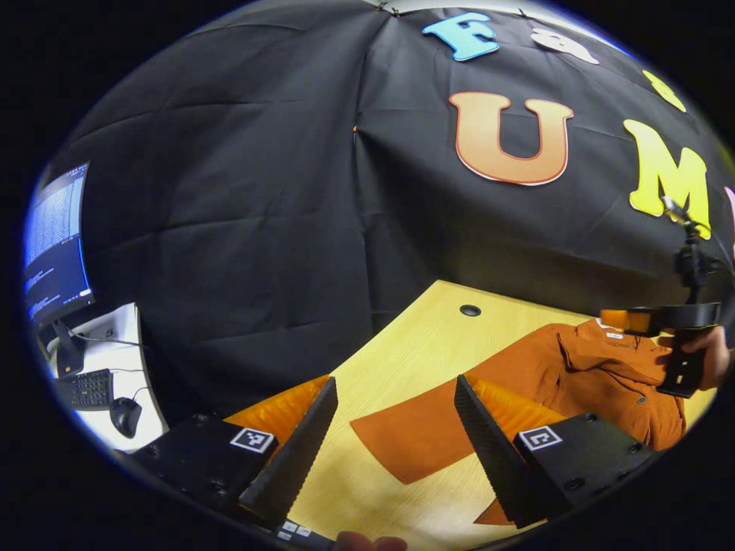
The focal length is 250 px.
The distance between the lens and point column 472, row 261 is 0.59 meters.
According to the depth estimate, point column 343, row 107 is 0.52 meters from the camera.
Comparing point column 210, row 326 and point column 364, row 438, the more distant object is point column 210, row 326.
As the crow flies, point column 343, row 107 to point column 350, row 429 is 0.79 meters.
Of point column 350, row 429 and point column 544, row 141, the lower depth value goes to point column 350, row 429.
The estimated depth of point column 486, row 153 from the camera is 0.45 meters.
